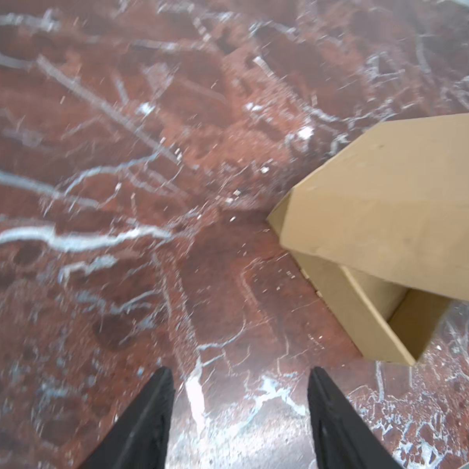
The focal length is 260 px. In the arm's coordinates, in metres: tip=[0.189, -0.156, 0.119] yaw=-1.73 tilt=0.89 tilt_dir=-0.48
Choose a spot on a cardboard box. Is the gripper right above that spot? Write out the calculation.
Cardboard box: at (455, 206)
Going straight down, the gripper lands at: (187, 360)
Offset right in the image ≈ 0.098 m
Offset up in the image ≈ 0.068 m
Image right, in the arm's axes = (cos(yaw), sin(yaw)) = (cos(-1.73), sin(-1.73)) = (-0.159, -0.987)
Image up, in the arm's axes = (-sin(yaw), cos(yaw)) = (0.987, -0.159)
Move = offset right * image right + offset up * image up = 0.098 * (-0.159, -0.987) + 0.068 * (0.987, -0.159) = (0.052, -0.108) m
New position = tip + move = (0.189, -0.156) + (0.052, -0.108) = (0.241, -0.264) m
Distance to move = sqrt(0.052^2 + (-0.108)^2) = 0.120 m
Lined up (within 0.02 m)? 0.120 >= 0.02, so no
